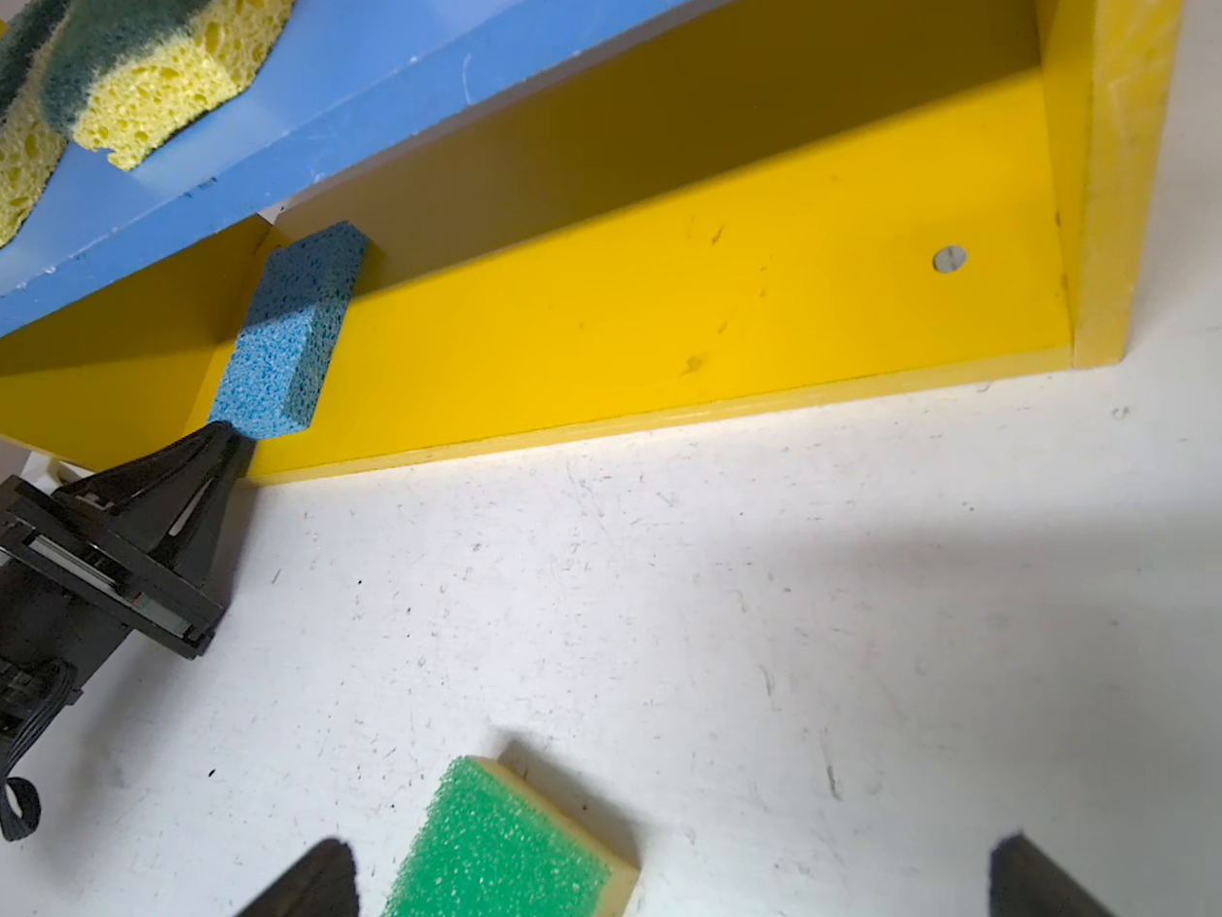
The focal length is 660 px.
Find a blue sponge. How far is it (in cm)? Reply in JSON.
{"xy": [270, 381], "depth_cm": 35.8}
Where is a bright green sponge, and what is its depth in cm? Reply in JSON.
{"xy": [511, 892], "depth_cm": 19.3}
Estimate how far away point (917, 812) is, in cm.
17.0
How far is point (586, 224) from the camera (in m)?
0.30
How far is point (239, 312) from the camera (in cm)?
45.1
